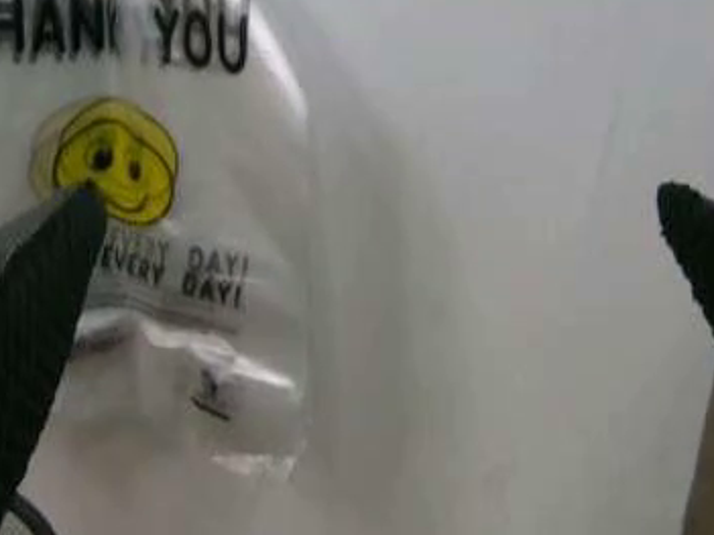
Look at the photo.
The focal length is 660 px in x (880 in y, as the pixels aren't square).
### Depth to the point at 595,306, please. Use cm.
Estimated at 56.7 cm.

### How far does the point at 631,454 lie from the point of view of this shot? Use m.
About 0.611 m.

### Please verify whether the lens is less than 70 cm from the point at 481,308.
Yes.

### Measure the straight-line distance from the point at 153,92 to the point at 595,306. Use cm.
Around 37.8 cm.

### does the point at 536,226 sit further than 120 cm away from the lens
No.

